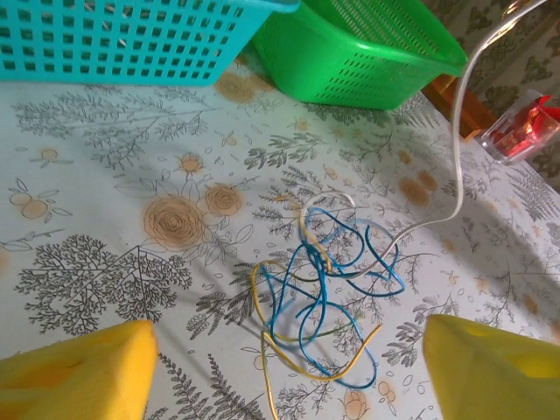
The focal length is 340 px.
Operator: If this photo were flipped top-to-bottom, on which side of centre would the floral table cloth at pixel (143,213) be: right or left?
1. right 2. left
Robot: 2
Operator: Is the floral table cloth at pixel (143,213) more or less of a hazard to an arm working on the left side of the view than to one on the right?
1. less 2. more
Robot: 2
